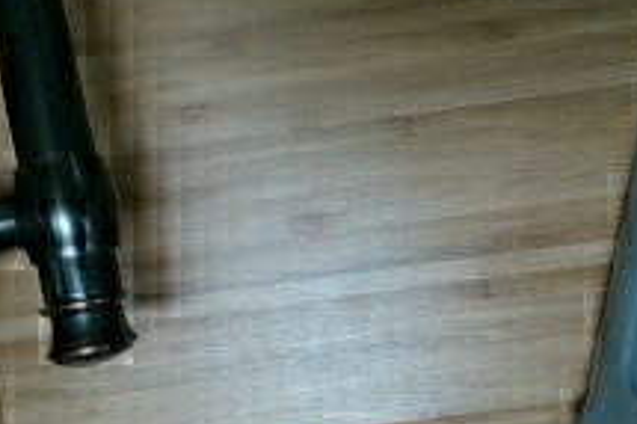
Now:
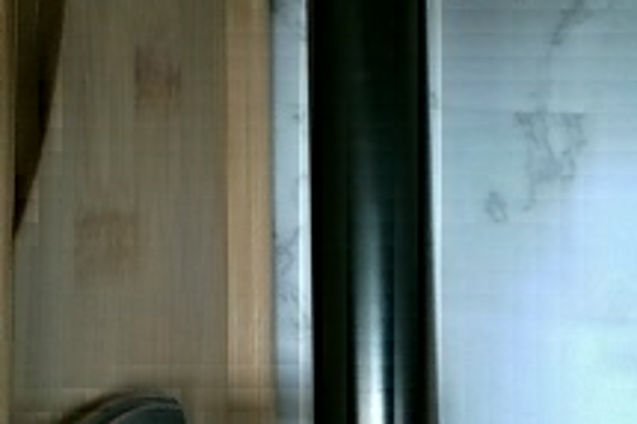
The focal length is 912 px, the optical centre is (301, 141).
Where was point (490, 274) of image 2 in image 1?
out of view
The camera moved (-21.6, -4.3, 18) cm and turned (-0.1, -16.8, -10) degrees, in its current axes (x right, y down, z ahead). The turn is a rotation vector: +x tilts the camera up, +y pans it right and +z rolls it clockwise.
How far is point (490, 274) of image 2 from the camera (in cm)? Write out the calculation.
Match in image 1: out of view, so can't triangulate
Estimated depth ≈ 21.7 cm
